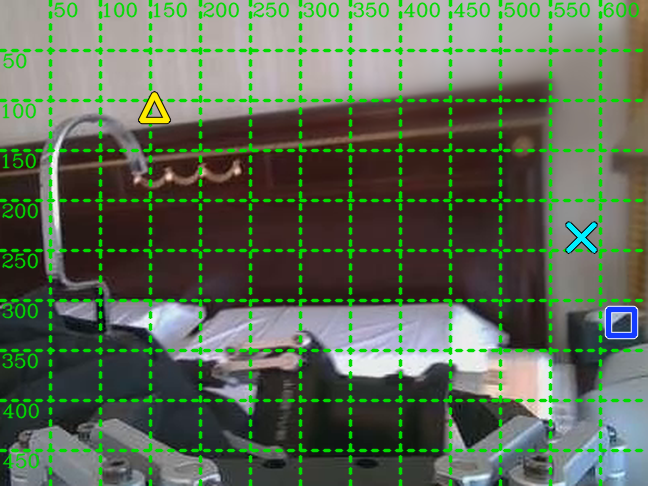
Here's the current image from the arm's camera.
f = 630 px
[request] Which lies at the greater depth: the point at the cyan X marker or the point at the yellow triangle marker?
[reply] the point at the yellow triangle marker
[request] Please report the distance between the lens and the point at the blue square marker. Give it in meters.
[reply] roughly 1.36 m
